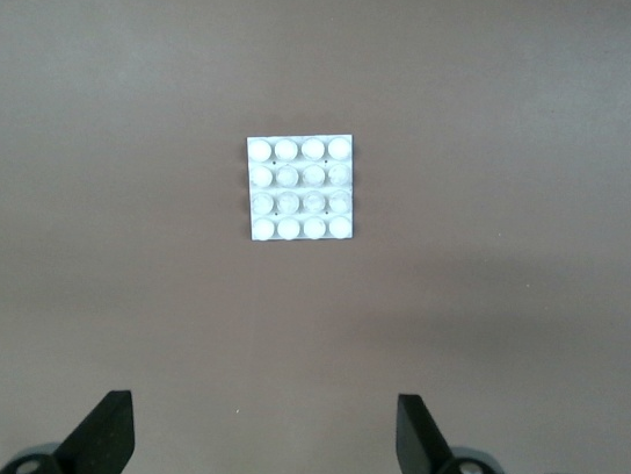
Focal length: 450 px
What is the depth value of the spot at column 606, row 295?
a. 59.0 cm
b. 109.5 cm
a.
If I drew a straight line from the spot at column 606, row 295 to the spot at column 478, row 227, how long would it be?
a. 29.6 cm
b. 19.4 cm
b.
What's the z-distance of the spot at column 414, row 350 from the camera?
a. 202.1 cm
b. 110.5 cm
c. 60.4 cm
c.
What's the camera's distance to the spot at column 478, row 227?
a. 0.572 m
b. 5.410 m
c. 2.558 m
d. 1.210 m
a.
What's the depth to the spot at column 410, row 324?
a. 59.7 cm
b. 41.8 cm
a.
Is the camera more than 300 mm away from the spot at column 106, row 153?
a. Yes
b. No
a.
